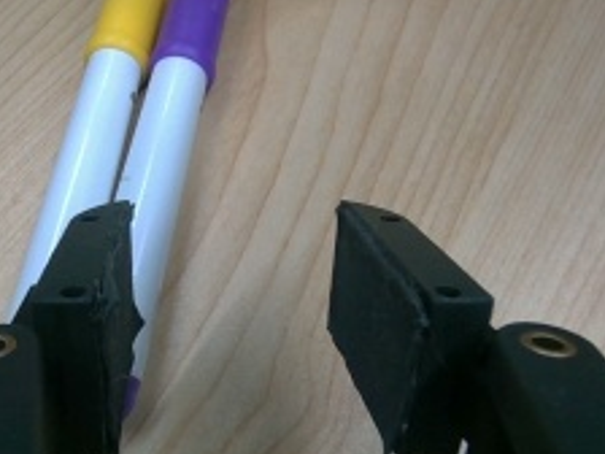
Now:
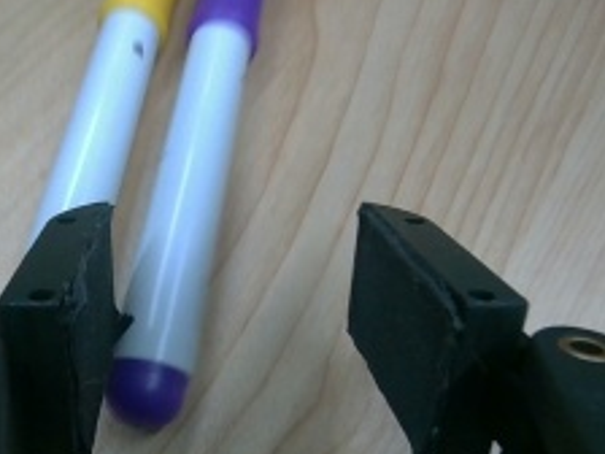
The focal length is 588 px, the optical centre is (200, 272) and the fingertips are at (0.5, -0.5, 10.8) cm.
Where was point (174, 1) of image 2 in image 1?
[153, 39]
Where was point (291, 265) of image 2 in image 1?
[240, 276]
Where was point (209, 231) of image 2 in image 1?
[165, 246]
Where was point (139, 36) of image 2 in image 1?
[122, 73]
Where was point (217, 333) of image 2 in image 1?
[173, 339]
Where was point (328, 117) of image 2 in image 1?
[276, 138]
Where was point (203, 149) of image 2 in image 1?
[159, 174]
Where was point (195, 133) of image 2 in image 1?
[152, 159]
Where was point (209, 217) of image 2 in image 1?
[165, 234]
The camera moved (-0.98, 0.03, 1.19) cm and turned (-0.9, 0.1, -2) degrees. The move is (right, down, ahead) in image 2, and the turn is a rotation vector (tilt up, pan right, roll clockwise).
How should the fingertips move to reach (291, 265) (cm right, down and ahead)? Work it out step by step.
In image 1: (240, 276)
Lens distortion: small
Corrected for the turn = (240, 276) rotated by (0.9, -0.1, 2) degrees = (239, 268)
Disparity in x = 239 − 291 = -52 px
Pixels from centre = 239 − 200 = 39 px
Depth = (focal length × move right − pixels from centre × move ahead) ÷ disparity = (588 × (-0.98) − 39 × 1.19) ÷ (-52) = (-576.24 − 46.41) ÷ (-52) = -622.65 ÷ (-52) = 12.0 cm
Right of the camera = (x − centre x) × depth ÷ focal length = (291 − 200) × 12.0 ÷ 588 = 1.9 cm
Down from the camera = (y − centre y) × depth ÷ focal length = (265 − 272) × 12.0 ÷ 588 = -0.1 cm
From the fingertips = (right, down, depth) − fingertips = (1.9, -0.1, 12.0) − (0.5, -0.5, 10.8) = (1.4, 0.4, 1.2) cm
Between the fingers? maybe
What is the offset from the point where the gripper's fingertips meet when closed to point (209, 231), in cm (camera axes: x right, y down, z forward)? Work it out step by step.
In image 1: (165, 246)
Lens distortion: small
Corrected for the turn = (165, 246) rotated by (0.9, -0.1, 2) degrees = (165, 236)
Disparity in x = 165 − 209 = -44 px
Pixels from centre = 165 − 200 = -35 px
Depth = (focal length × move right − pixels from centre × move ahead) ÷ disparity = (588 × (-0.98) − (-35) × 1.19) ÷ (-44) = (-576.24 − (-41.65)) ÷ (-44) = -534.59 ÷ (-44) = 12.1 cm
Right of the camera = (x − centre x) × depth ÷ focal length = (209 − 200) × 12.1 ÷ 588 = 0.2 cm
Down from the camera = (y − centre y) × depth ÷ focal length = (231 − 272) × 12.1 ÷ 588 = -0.8 cm
From the fingertips = (right, down, depth) − fingertips = (0.2, -0.8, 12.1) − (0.5, -0.5, 10.8) = (-0.3, -0.3, 1.3) cm
Between the fingers? maybe
